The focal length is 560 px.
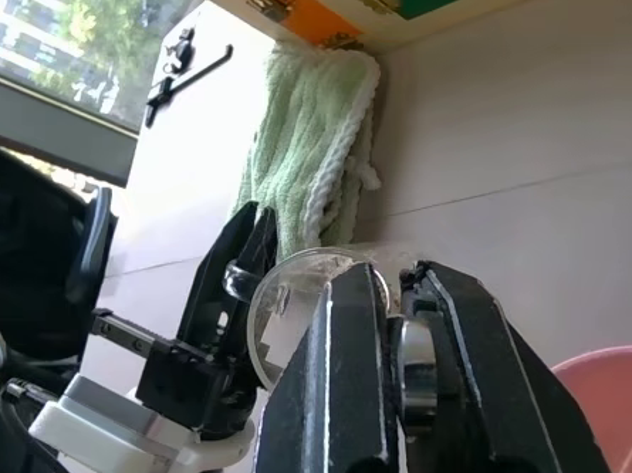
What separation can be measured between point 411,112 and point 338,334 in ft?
1.003

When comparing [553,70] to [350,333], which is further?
[553,70]

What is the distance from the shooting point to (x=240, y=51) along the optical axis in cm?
61.5

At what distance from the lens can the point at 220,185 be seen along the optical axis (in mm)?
560

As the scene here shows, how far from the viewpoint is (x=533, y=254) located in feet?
0.888

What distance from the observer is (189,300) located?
0.267 meters

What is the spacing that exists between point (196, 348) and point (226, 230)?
63 mm

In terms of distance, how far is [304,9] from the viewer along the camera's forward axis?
0.359 meters

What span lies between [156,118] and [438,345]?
0.745 m

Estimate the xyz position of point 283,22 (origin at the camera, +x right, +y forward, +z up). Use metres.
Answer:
(-0.021, 0.375, 0.141)

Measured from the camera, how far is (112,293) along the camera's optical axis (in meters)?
0.661

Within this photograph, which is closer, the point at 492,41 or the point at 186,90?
the point at 492,41

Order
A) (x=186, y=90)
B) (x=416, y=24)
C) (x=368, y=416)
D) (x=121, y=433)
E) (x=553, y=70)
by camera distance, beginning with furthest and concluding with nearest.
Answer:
1. (x=186, y=90)
2. (x=416, y=24)
3. (x=553, y=70)
4. (x=121, y=433)
5. (x=368, y=416)

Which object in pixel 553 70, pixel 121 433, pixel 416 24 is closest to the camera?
pixel 121 433

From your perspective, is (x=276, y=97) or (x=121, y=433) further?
(x=276, y=97)

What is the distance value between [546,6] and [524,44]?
2.1cm

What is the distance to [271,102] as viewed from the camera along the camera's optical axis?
404 millimetres

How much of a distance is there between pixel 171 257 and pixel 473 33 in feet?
1.242

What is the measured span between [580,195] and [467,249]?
6.6 centimetres

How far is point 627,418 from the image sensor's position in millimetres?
197

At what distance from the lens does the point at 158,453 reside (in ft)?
0.747

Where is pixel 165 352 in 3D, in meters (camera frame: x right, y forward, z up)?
(-0.063, 0.242, -0.050)

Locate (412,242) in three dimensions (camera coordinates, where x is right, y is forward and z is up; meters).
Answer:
(0.058, 0.336, -0.004)
